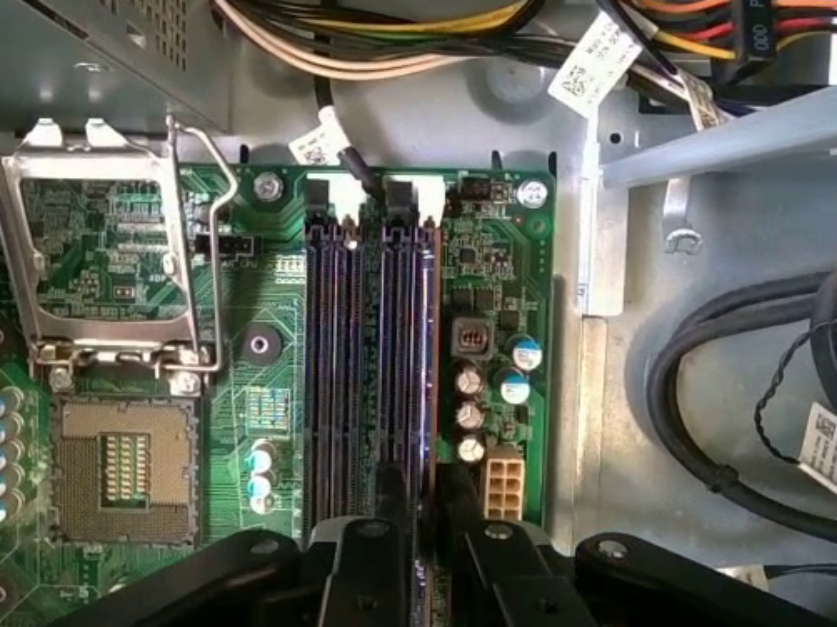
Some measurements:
Operator: What would you say the width of the bare processor socket at pixel 125,467 is?
Robot: approximately 4 cm
Operator: Looking at this photo, what's the depth of the ram at pixel 431,371?
Robot: approximately 16 cm
